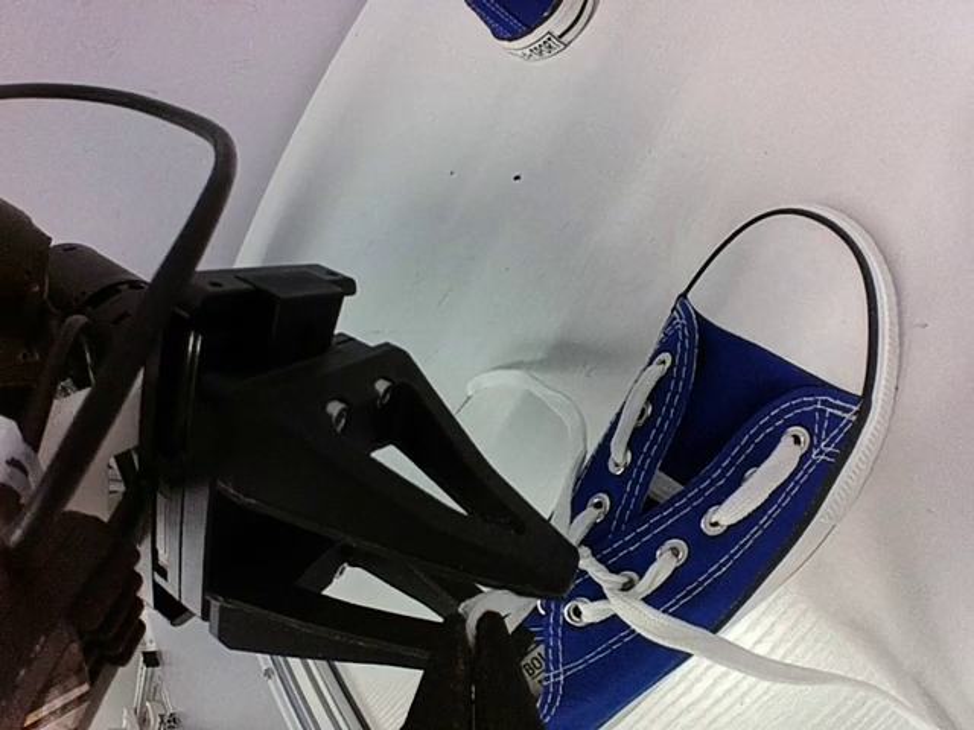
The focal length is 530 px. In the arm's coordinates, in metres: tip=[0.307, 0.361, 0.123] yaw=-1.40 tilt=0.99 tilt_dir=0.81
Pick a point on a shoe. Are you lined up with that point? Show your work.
Shoe: at (533, 29)
Where the gripper would land, going straight down: (630, 586)
Gap right in the image: about -0.039 m
Gap up in the image: about 0.283 m
Image right, in the arm's axes = (cos(yaw), sin(yaw)) = (cos(-1.40), sin(-1.40)) = (0.170, -0.985)
Image up, in the arm's axes = (-sin(yaw), cos(yaw)) = (0.985, 0.170)
Move = gap right * image right + gap up * image up = -0.039 * (0.170, -0.985) + 0.283 * (0.985, 0.170) = (0.272, 0.087) m
Goal = tip + move = (0.307, 0.361) + (0.272, 0.087) = (0.579, 0.448) m
Distance to move = sqrt(0.272^2 + 0.087^2) = 0.286 m
Lined up (within 0.02 m)? 0.286 >= 0.02, so no
